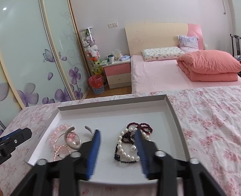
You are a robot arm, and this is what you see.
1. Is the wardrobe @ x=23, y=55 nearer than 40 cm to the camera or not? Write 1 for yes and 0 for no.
0
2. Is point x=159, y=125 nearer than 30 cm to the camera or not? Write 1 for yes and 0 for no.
1
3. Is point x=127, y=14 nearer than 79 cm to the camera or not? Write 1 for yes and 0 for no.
0
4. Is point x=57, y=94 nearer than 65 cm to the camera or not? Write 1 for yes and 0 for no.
0
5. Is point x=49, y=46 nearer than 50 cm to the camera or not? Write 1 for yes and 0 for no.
0
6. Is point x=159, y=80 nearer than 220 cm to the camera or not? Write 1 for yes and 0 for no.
1
